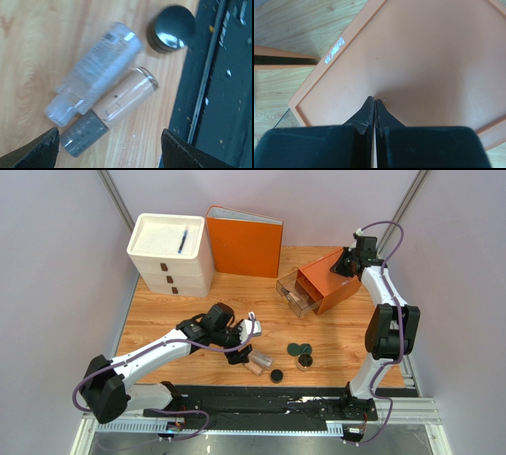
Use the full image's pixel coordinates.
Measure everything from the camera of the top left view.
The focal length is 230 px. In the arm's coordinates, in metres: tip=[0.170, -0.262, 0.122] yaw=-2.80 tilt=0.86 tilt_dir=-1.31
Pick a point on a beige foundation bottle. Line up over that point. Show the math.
Beige foundation bottle: pixel (111, 109)
Spot straight below the gripper: (102, 123)
Offset right in the picture ≈ 0.008 m
Offset up in the picture ≈ 0.014 m
Picture right, in the arm's axes = (cos(yaw), sin(yaw)) = (cos(-2.80), sin(-2.80)) = (-0.942, -0.335)
Picture up, in the arm's axes = (-sin(yaw), cos(yaw)) = (0.335, -0.942)
Move = offset right · picture right + offset up · picture up = 0.008 · (-0.942, -0.335) + 0.014 · (0.335, -0.942) = (-0.003, -0.016) m
Target = tip + move = (0.170, -0.262) + (-0.003, -0.016) = (0.167, -0.278) m
Distance to move = √((-0.003)² + (-0.016)²) = 0.016 m
Lined up already (within 0.02 m)? 0.016 < 0.02, so yes
